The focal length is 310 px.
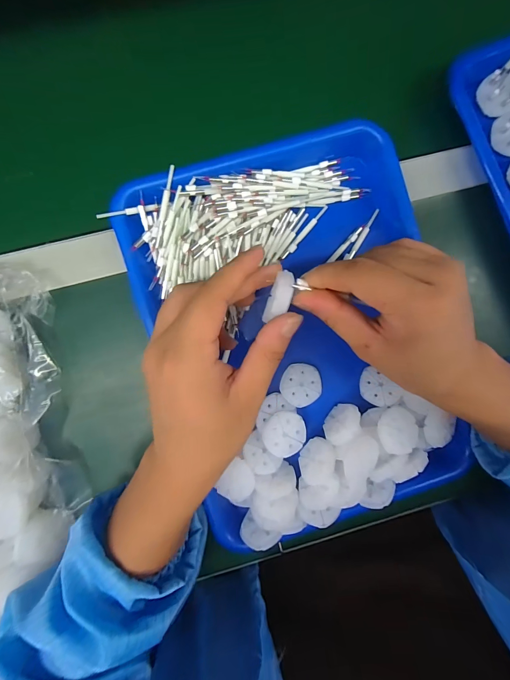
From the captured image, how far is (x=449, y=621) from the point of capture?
0.830 ft

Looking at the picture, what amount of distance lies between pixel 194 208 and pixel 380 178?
0.168 m

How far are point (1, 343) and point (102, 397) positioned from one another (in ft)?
0.309

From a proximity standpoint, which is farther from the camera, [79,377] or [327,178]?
[79,377]

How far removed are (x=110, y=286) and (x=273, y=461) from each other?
23.1 cm

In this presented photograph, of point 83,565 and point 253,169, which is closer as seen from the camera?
point 83,565

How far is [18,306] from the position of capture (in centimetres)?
28.6

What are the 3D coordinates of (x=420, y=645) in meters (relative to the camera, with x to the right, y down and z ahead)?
(0.137, 0.247, 0.264)

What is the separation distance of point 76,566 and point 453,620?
11.17 inches

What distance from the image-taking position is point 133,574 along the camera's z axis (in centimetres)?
23.0

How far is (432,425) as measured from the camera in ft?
0.877

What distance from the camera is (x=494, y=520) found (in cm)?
27.4

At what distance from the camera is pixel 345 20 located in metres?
0.409

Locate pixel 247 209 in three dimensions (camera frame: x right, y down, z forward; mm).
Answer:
(-5, -115, 265)

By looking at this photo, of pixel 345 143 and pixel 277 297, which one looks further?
pixel 345 143

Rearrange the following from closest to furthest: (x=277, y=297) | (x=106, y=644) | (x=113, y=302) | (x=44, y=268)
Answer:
(x=277, y=297) < (x=106, y=644) < (x=44, y=268) < (x=113, y=302)

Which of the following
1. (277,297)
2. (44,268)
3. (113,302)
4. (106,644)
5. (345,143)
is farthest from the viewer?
(113,302)

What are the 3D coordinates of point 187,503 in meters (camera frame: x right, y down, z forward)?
(-0.042, 0.105, 0.219)

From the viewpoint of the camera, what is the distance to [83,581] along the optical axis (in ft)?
0.755

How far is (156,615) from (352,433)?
7.31 inches

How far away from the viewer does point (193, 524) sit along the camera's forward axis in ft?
0.918

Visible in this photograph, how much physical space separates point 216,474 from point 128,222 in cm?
21.0

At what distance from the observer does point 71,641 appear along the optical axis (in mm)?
225
